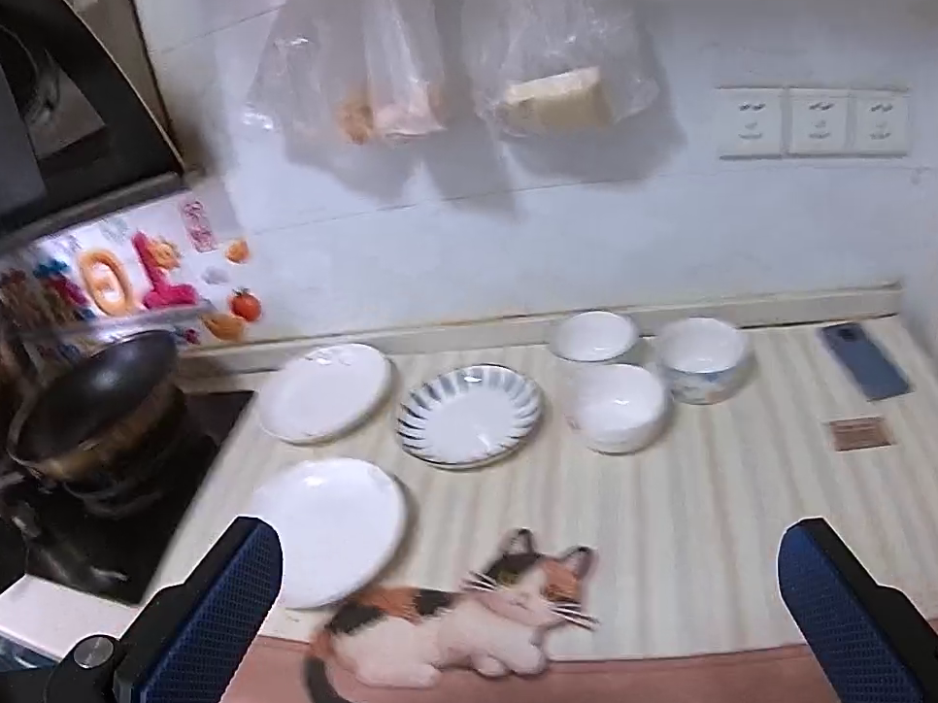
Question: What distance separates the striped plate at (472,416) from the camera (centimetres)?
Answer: I'd say 76.2 cm.

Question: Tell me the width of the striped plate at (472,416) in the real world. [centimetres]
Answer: Something like 18.7 cm.

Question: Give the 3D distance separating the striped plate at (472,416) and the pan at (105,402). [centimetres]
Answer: Somewhere around 58.5 cm.

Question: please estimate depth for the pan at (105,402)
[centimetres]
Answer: The pan at (105,402) sits about 76.0 cm away.

